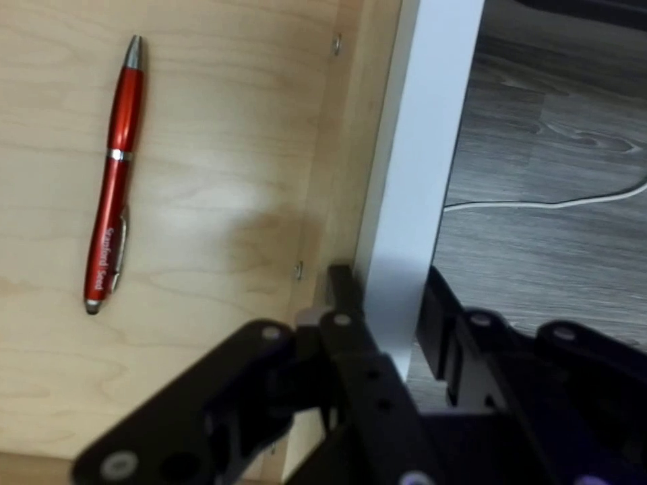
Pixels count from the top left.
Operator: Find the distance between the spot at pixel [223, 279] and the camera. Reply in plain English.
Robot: Measured from the camera, the spot at pixel [223, 279] is 25.4 centimeters away.
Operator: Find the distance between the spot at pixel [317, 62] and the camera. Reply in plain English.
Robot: Measured from the camera, the spot at pixel [317, 62] is 24.0 centimeters away.
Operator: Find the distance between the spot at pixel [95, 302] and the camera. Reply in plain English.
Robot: Measured from the camera, the spot at pixel [95, 302] is 24.0 centimeters away.
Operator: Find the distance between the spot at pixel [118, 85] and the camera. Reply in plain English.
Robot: Measured from the camera, the spot at pixel [118, 85] is 22.5 centimeters away.
